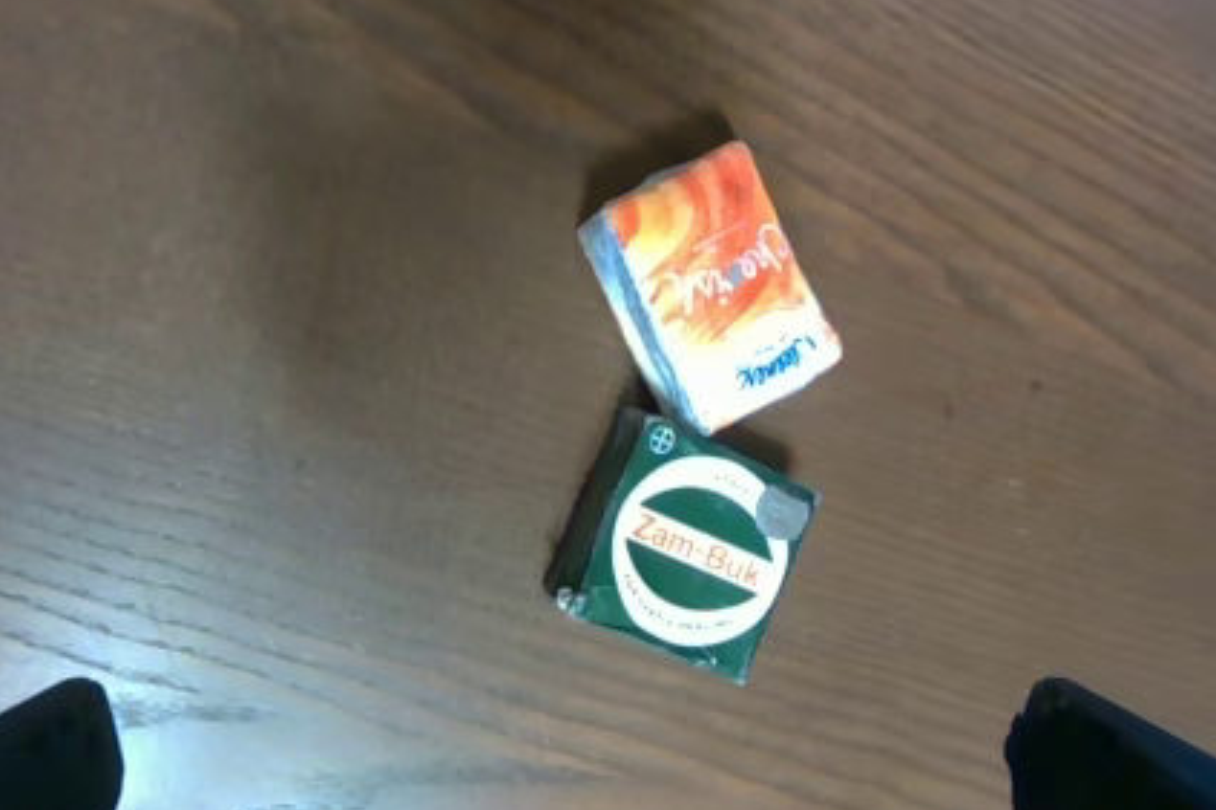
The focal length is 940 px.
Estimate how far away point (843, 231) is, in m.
0.313
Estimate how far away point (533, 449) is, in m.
0.282
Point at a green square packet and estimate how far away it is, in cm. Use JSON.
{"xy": [685, 527], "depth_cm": 26.9}
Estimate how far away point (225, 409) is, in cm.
25.6
